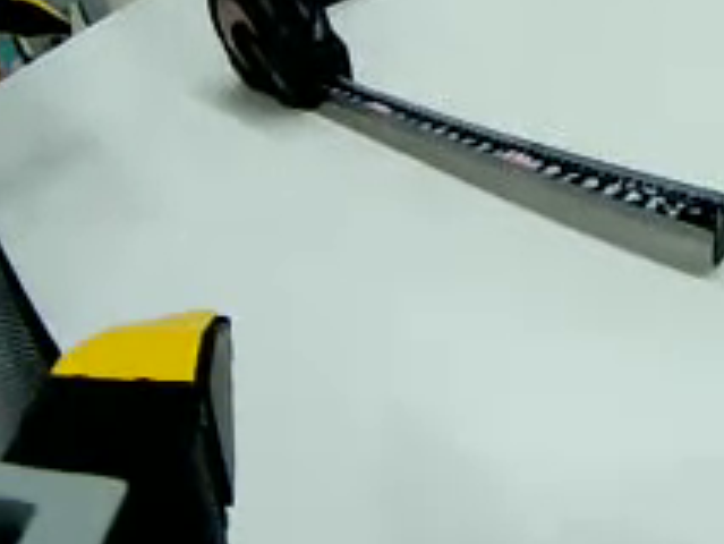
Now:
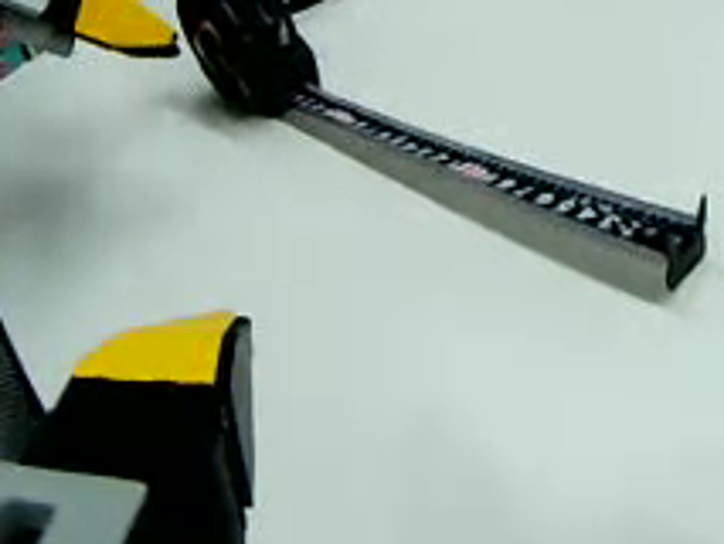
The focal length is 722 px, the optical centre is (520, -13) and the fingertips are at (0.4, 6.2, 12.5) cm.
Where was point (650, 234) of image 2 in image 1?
[695, 214]
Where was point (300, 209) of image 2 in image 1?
[339, 196]
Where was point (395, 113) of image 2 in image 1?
[431, 105]
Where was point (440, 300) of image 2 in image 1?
[490, 280]
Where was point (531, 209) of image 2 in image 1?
[577, 193]
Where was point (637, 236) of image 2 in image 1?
[682, 215]
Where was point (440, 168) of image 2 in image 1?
[484, 156]
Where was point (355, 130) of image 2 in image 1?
[394, 122]
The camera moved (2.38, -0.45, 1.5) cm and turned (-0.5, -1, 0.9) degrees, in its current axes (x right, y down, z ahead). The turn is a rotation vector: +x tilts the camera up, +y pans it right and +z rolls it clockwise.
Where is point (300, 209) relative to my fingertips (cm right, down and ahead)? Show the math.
Same point in image 1: (339, 196)
Lens distortion: too large to triangulate
Depth ≈ 30.0 cm
Right of the camera ≈ -9.7 cm
Down from the camera ≈ 9.8 cm
From the fingertips = (right, down, depth) - fingertips = (-9.7, 9.8, 30.0) - (0.4, 6.2, 12.5) = (-10.1, 3.6, 17.5) cm
Between the fingers? no
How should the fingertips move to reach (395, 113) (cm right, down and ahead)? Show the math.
Same point in image 1: (431, 105)
Lens distortion: small
Without the rotation = (431, 105) rotated by (0.5, 1, -0.9) degrees = (446, 100)
Parallax in x = 446 - 395 = 51 px
Pixels from centre = 446 - 520 = -74 px
Depth = (focal length * move right - pixels from centre * move ahead) / parallax = (722 * 2.38 - (-74) * 1.5) / 51 = (1718.36 - (-111)) / 51 = 1829.36 / 51 = 35.9 cm
Right of the camera ≈ -6.3 cm
Down from the camera ≈ 6.4 cm
From the fingertips = (right, down, depth) - fingertips = (-6.3, 6.4, 35.9) - (0.4, 6.2, 12.5) = (-6.7, 0.2, 23.4) cm
Between the fingers? no
